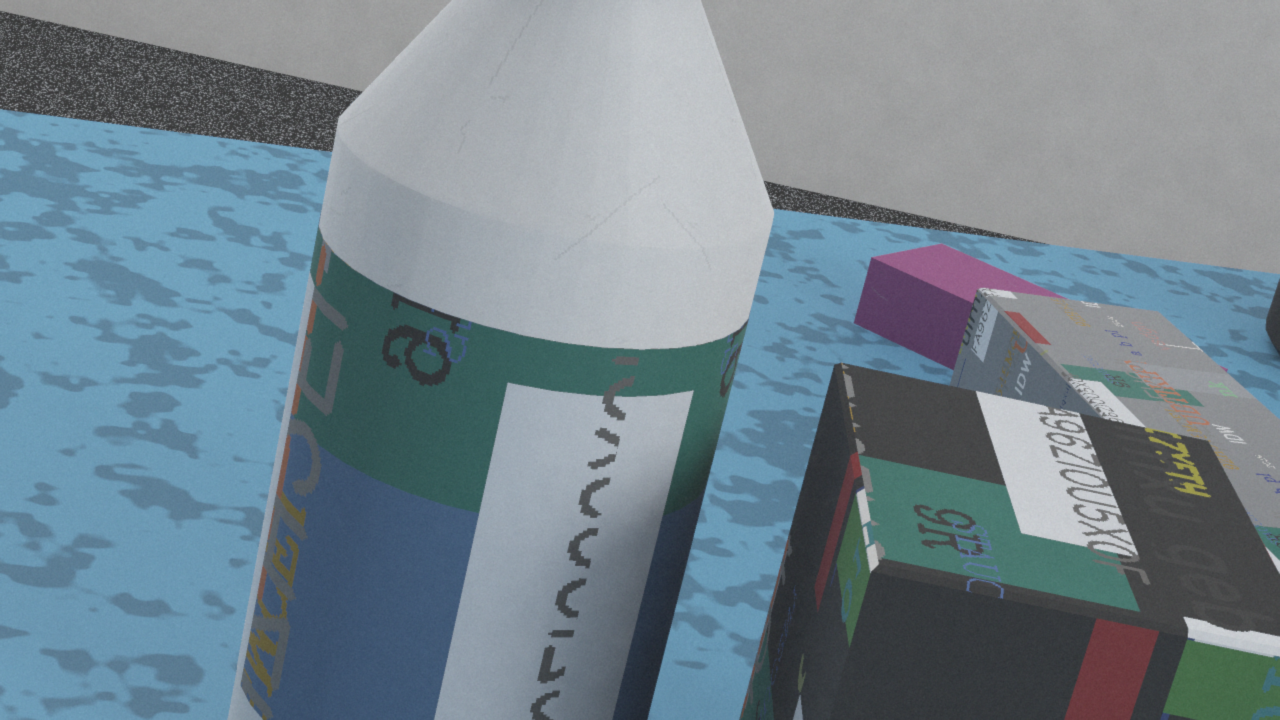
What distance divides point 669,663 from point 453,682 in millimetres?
97

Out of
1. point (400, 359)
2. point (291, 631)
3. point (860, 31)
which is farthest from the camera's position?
point (860, 31)

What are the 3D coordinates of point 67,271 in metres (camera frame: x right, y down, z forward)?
(-0.123, -0.019, 0.528)

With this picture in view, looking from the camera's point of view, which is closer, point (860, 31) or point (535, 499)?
point (535, 499)

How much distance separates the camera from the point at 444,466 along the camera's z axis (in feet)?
1.047

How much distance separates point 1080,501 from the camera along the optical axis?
12.80 inches

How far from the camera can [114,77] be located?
3147 mm

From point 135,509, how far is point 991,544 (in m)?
0.182

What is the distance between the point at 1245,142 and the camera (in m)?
3.333

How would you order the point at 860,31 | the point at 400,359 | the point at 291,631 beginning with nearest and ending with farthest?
1. the point at 400,359
2. the point at 291,631
3. the point at 860,31

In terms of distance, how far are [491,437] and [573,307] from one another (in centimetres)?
2.1

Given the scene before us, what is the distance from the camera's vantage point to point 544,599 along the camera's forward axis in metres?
0.327

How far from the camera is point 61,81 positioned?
3.081m

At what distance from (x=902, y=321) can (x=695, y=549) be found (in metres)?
0.153

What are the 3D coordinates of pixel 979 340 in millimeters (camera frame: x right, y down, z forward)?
(74, -4, 537)

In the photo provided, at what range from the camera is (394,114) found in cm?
31.9

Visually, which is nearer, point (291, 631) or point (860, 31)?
point (291, 631)

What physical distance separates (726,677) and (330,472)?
115 mm

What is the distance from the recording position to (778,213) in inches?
27.06

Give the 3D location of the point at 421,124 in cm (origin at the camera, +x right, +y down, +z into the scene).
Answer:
(-2.8, -3.0, 31.5)

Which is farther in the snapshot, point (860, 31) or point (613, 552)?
point (860, 31)

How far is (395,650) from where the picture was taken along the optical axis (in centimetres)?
32.9

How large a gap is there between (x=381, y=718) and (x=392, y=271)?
0.204 ft
